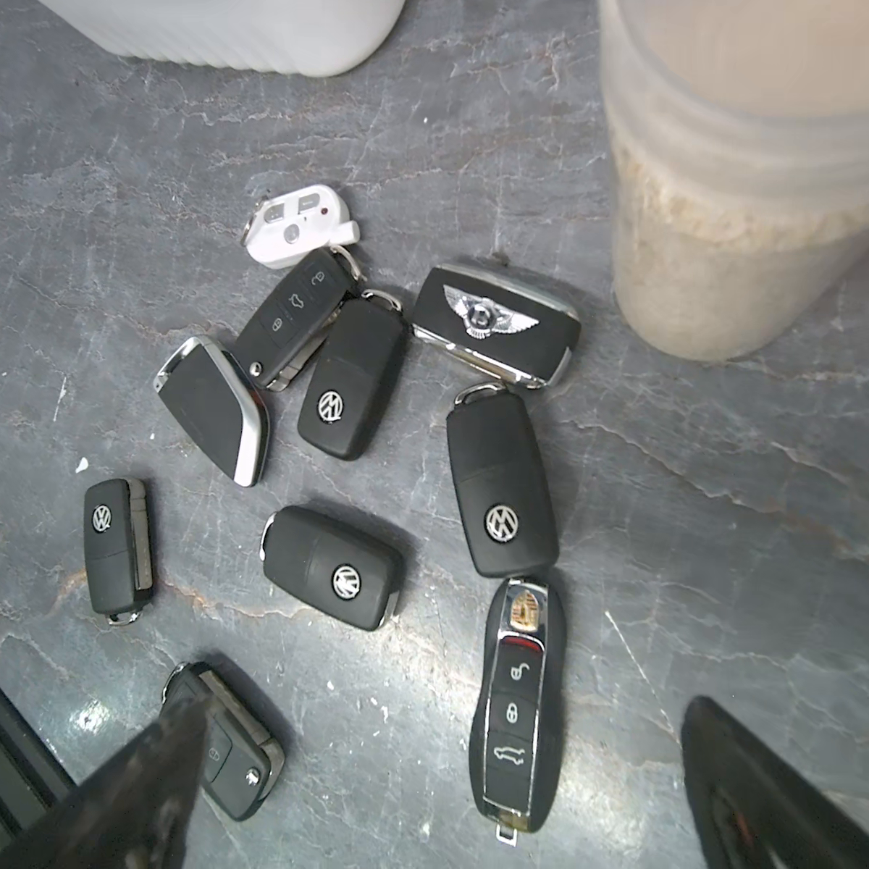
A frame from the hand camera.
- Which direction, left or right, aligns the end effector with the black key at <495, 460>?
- Right
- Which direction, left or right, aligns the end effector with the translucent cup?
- Right
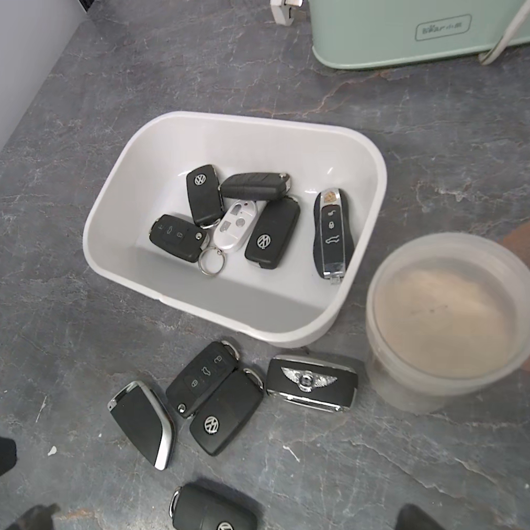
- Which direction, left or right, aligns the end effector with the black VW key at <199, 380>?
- Left
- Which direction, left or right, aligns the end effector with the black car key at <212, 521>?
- Left
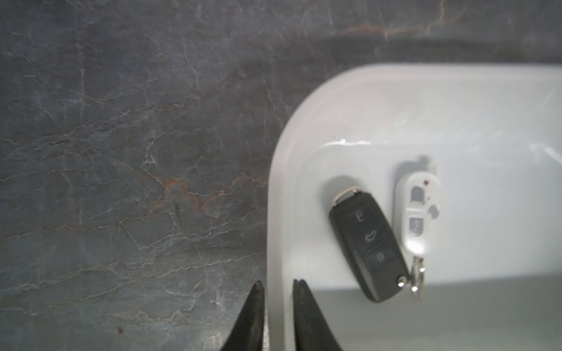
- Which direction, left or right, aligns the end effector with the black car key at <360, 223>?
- Right
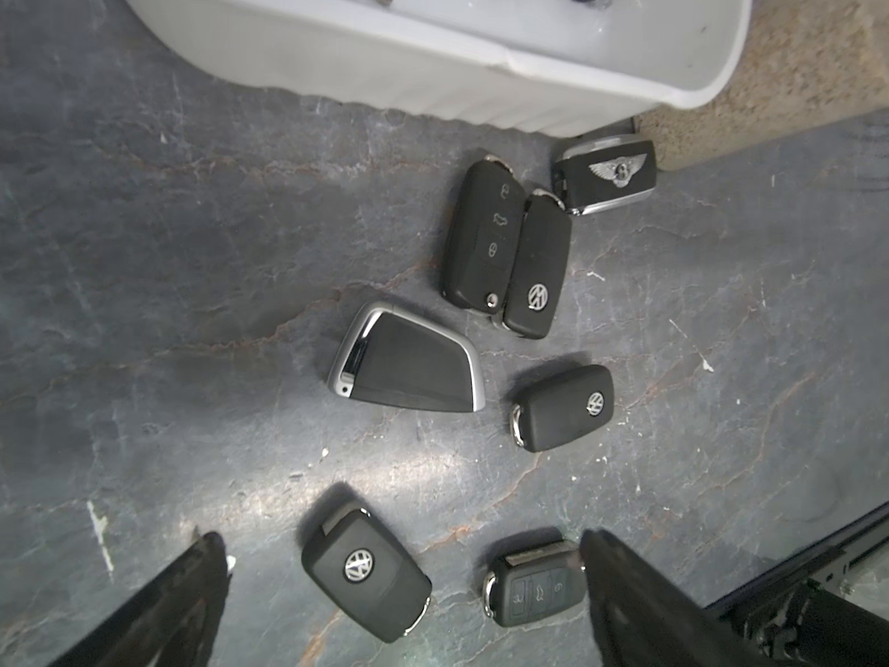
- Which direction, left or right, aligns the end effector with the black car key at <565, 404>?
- Right
